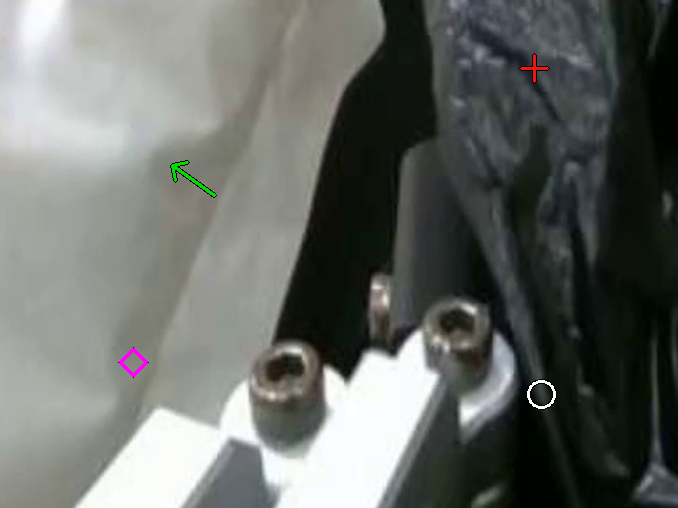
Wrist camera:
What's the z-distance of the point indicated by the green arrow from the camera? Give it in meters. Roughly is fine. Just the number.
0.26

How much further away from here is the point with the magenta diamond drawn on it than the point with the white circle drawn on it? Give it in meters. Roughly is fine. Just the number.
0.16

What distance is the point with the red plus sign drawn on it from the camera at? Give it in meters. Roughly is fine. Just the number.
0.10

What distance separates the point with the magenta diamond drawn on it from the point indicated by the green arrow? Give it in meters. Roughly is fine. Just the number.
0.04

